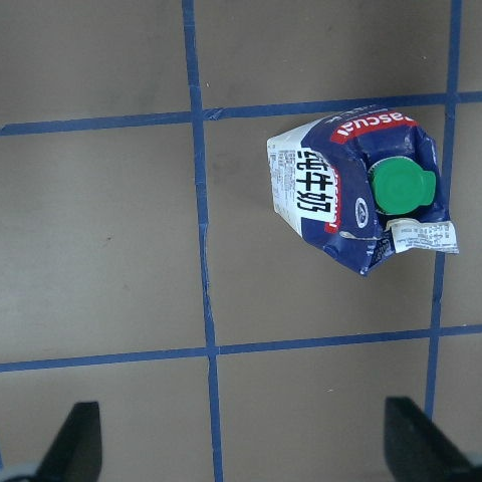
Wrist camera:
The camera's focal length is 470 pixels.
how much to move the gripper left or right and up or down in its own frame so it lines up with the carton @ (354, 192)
3.0 in right and 2.9 in up

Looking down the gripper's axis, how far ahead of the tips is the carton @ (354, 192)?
4.8 in

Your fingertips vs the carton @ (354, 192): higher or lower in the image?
lower

